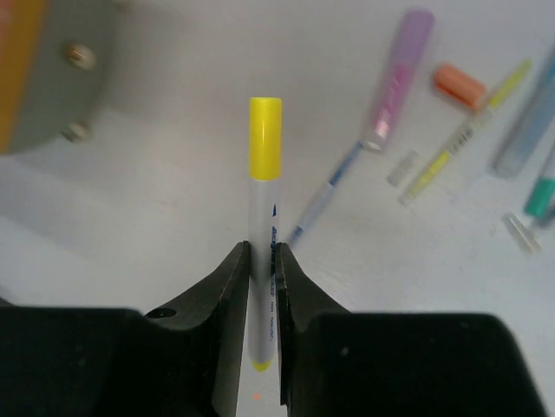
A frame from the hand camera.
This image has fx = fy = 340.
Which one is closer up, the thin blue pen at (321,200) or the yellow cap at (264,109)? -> The yellow cap.
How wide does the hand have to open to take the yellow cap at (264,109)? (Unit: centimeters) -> 1.1 centimeters.
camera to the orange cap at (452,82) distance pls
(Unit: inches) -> 10.7 inches.
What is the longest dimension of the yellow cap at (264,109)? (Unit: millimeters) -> 30 millimeters.
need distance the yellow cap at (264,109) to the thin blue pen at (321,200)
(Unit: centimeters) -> 20.3 centimeters.
